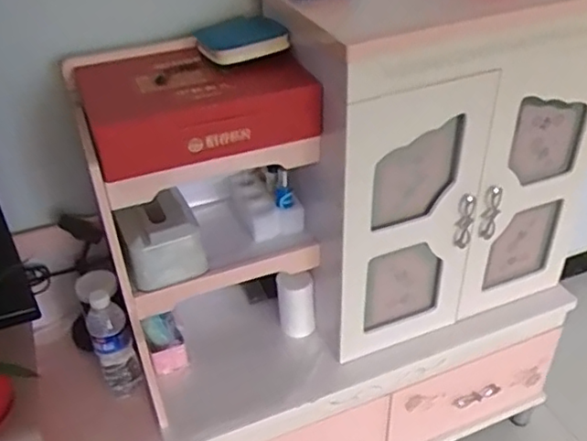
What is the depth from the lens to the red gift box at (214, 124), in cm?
85.7
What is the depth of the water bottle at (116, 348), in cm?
101.6
